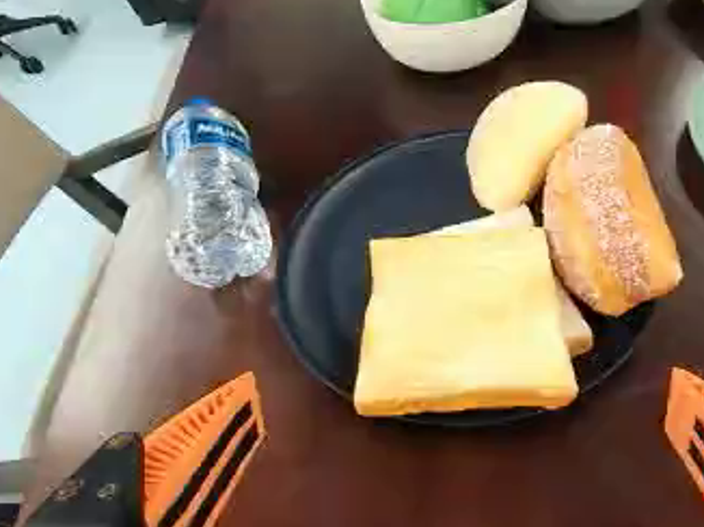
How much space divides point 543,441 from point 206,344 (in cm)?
21.8

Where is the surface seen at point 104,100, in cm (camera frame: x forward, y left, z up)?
(221.8, 92.7, 63.2)

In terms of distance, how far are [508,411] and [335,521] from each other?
10.2 centimetres

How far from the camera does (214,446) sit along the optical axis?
160 mm

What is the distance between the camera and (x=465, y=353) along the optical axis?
260mm

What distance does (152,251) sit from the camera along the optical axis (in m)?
0.422

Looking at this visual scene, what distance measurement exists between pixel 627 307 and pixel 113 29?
2936 millimetres

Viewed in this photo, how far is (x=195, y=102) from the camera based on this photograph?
0.456 meters

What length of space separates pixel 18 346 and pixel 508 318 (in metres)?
1.511

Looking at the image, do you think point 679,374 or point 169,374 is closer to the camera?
point 679,374

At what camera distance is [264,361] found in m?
0.334

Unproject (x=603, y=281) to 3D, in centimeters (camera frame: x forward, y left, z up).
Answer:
(25.9, -13.6, -1.0)

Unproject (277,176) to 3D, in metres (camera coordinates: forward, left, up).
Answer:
(0.453, 0.059, 0.074)

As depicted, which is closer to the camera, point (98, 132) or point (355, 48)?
point (355, 48)

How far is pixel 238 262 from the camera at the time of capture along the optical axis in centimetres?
37.3

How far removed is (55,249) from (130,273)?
4.751 feet

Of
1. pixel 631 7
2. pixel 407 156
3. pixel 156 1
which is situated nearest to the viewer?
pixel 407 156

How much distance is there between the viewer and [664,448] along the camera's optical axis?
0.235 m

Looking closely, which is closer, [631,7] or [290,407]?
[290,407]

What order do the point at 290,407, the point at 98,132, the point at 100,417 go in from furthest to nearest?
the point at 98,132 > the point at 100,417 > the point at 290,407

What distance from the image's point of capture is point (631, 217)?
25.6 centimetres

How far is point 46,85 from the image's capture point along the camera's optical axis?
2.423 metres

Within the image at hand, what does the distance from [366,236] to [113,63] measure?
7.943ft
